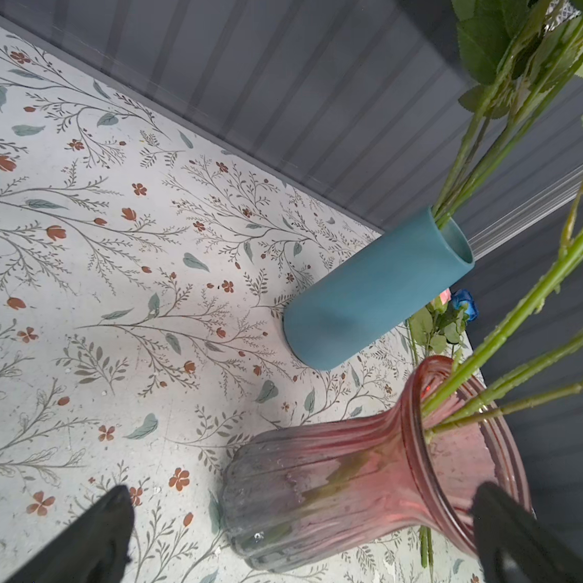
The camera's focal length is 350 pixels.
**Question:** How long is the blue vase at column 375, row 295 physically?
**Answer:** 8.8 inches

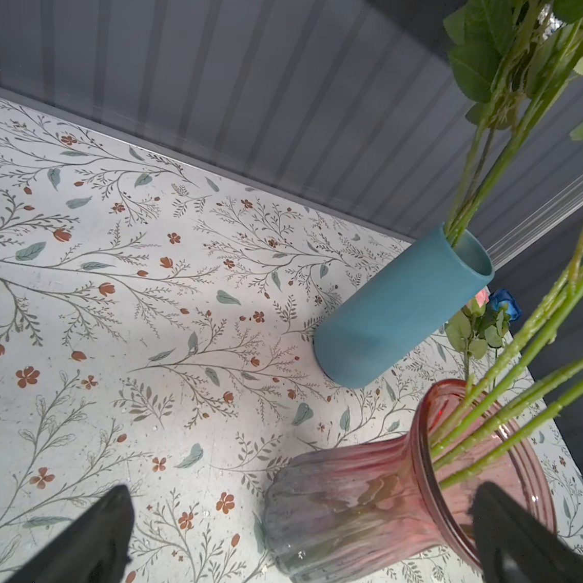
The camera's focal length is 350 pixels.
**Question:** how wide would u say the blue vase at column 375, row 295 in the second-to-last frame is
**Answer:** 3.3 inches

